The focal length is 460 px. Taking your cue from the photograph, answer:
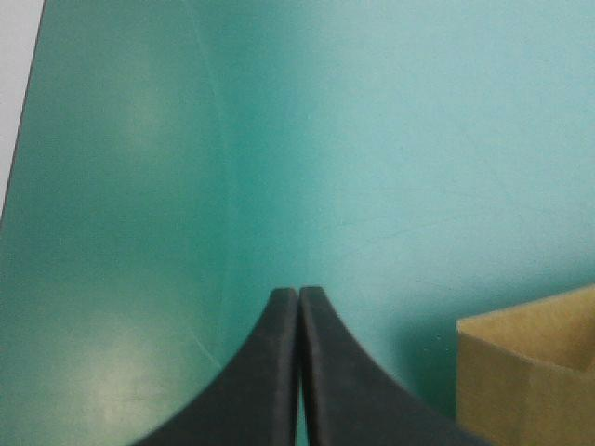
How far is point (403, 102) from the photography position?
1.374ft

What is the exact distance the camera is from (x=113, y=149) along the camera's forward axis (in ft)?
1.389

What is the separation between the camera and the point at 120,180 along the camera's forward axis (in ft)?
1.361

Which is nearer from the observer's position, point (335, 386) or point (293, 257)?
point (335, 386)

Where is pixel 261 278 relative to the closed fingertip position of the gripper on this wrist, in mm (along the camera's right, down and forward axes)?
(-28, 34, 263)

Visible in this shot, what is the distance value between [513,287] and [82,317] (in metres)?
0.351

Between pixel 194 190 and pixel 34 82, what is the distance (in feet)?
0.647

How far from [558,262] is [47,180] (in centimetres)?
44.1

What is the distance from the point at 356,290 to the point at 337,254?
0.034 metres

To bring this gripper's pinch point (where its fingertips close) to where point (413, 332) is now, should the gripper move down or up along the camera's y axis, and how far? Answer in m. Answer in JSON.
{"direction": "down", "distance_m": 0.073}

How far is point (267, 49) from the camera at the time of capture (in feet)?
1.453

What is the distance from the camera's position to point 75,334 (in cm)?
38.0

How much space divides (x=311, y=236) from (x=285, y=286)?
4.7 centimetres

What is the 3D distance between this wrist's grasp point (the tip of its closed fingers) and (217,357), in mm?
273

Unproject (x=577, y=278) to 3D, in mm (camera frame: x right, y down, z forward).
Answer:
(225, 62, 368)

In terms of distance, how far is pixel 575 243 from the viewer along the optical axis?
37.5 centimetres

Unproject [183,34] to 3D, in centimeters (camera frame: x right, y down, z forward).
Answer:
(-10.8, -16.2, 45.3)

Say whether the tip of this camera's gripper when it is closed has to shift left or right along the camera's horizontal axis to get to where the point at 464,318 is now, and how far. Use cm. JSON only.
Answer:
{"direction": "right", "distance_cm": 13.3}

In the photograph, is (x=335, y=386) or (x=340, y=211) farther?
(x=340, y=211)

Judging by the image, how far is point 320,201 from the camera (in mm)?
399

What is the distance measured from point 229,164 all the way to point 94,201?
123 mm

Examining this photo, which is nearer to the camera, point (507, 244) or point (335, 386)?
point (335, 386)

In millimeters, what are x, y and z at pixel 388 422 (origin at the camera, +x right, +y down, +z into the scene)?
(13, 30, 63)

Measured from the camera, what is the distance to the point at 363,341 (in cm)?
36.4

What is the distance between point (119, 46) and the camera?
1.487ft
